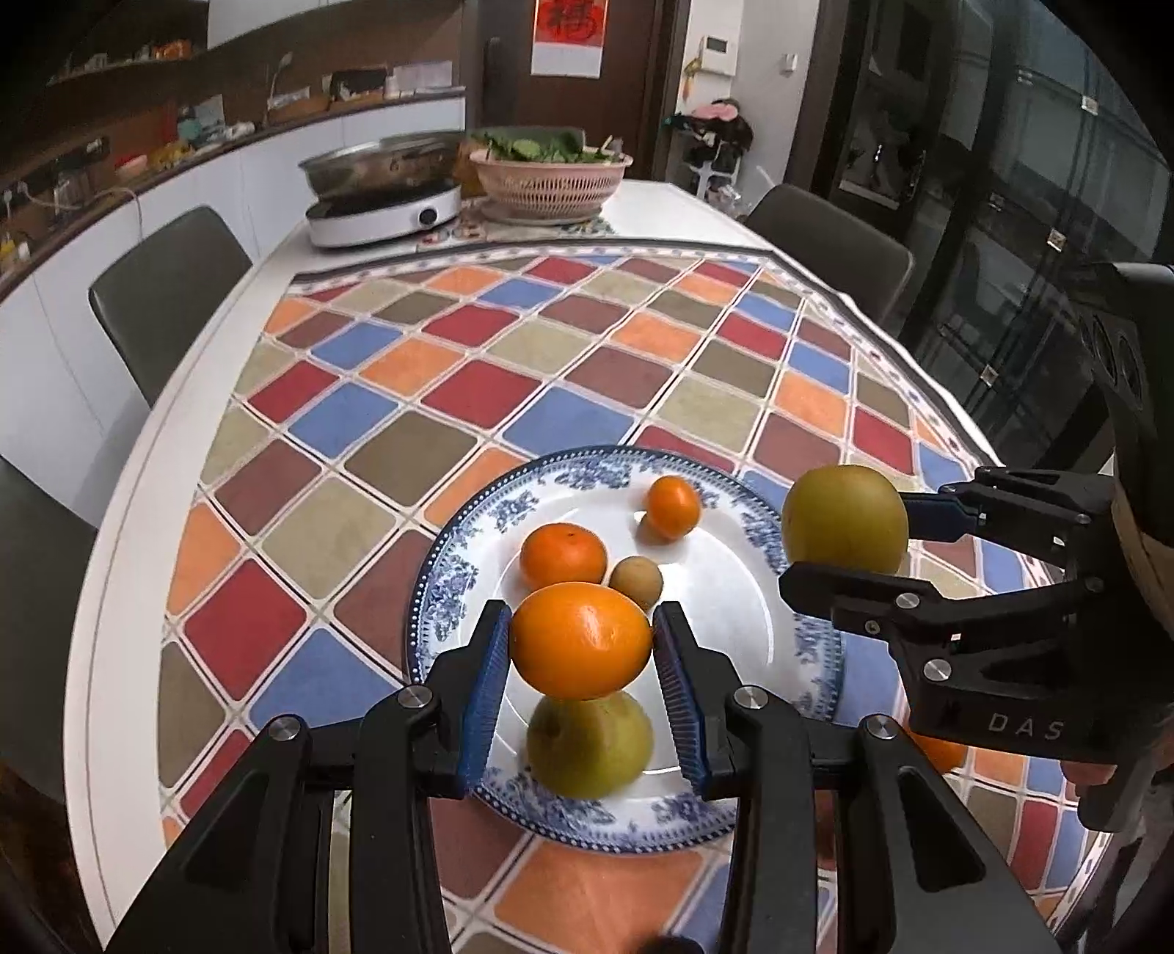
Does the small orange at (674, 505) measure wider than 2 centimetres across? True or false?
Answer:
True
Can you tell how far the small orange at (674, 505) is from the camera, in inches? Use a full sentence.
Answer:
The distance between the lens and the small orange at (674, 505) is 9.1 inches.
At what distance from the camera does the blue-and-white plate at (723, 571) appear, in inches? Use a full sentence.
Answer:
From the lens, the blue-and-white plate at (723, 571) is about 9.2 inches away.
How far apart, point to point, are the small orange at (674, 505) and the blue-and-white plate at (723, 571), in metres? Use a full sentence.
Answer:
The segment joining the small orange at (674, 505) and the blue-and-white plate at (723, 571) has a length of 0.046 metres.
